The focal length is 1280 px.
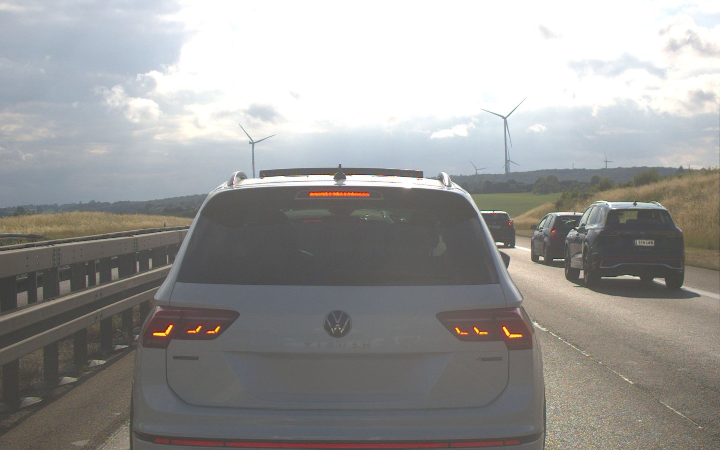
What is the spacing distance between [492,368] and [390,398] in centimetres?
50

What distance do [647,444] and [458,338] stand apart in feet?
11.3

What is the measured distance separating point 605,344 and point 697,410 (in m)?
4.63

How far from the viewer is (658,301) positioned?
68.4ft

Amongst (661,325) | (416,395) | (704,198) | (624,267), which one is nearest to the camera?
(416,395)

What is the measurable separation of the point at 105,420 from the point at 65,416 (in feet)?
2.12

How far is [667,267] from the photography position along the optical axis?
23.6m

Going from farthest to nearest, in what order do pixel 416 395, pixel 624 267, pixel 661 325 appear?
pixel 624 267 > pixel 661 325 > pixel 416 395

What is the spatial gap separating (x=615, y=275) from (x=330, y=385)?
780 inches

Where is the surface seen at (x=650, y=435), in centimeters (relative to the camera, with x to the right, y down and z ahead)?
(193, 140, 846)

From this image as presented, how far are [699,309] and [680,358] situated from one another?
22.5 feet

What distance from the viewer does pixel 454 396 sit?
502 centimetres

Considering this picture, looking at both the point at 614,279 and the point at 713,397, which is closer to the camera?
the point at 713,397

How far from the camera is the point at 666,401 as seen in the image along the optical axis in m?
10.0

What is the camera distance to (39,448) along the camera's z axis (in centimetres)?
811

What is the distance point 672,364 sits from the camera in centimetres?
1231

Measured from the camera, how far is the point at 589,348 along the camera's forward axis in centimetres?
1386

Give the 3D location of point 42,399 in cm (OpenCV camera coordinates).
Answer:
(-269, 152, 1097)

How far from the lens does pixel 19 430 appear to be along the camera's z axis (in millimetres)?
9272

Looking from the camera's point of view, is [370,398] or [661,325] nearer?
[370,398]

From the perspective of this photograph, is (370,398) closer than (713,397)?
Yes

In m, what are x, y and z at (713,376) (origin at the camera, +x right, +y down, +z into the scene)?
(3.22, 1.40, 11.62)

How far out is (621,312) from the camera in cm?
1869
